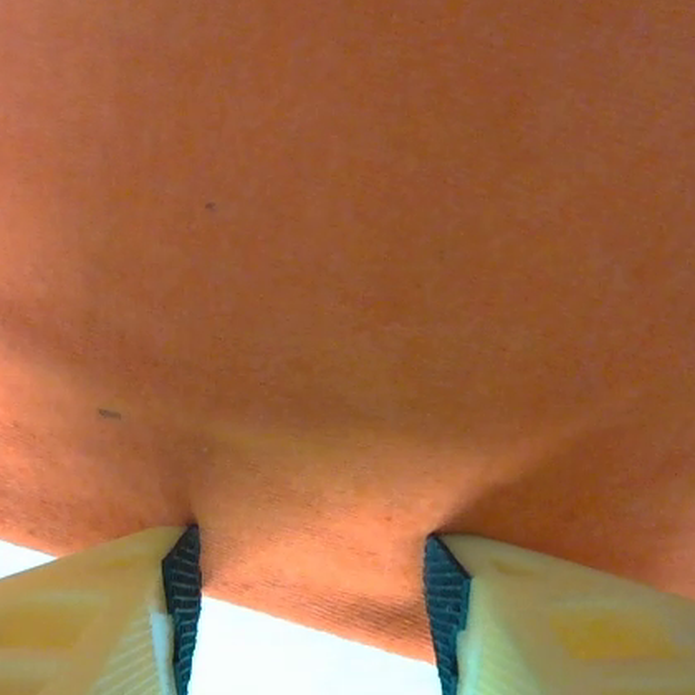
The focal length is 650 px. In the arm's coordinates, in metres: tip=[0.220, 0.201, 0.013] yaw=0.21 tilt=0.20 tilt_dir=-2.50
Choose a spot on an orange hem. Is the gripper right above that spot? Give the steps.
Orange hem: at (315, 606)
Spot straight below the gripper: (317, 560)
Error right in the picture: about 0.000 m
Error up in the picture: about -0.008 m
Picture right, in the arm's axes = (cos(yaw), sin(yaw)) = (cos(0.21), sin(0.21)) = (0.978, 0.208)
Picture up, in the arm's axes = (-sin(yaw), cos(yaw)) = (-0.208, 0.978)
Move = error right * picture right + error up * picture up = 0.000 * (0.978, 0.208) + (-0.008) * (-0.208, 0.978) = (0.002, -0.008) m
New position = tip + move = (0.220, 0.201) + (0.002, -0.008) = (0.222, 0.193) m
Length of the move = sqrt(0.002^2 + (-0.008)^2) = 0.008 m
Lined up (within 0.02 m)? 0.008 < 0.02, so yes
